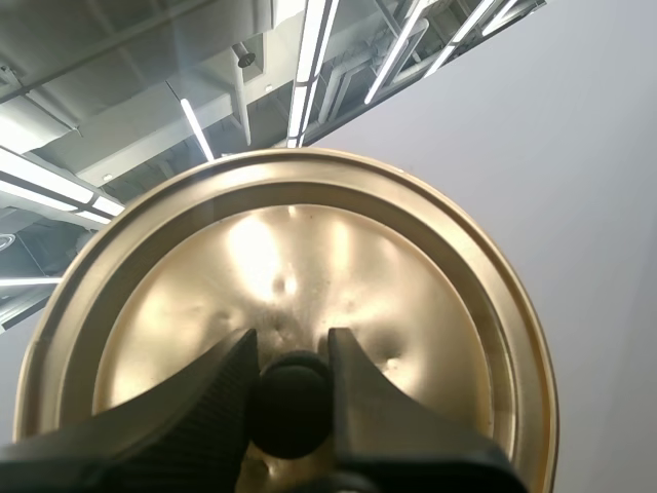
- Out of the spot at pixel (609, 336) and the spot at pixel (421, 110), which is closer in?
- The spot at pixel (609, 336)
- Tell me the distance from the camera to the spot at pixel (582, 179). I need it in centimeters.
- Around 35.5 centimeters
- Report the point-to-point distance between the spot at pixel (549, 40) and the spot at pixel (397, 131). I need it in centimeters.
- Around 19.4 centimeters
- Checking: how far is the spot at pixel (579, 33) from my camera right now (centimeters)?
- Around 40.8 centimeters
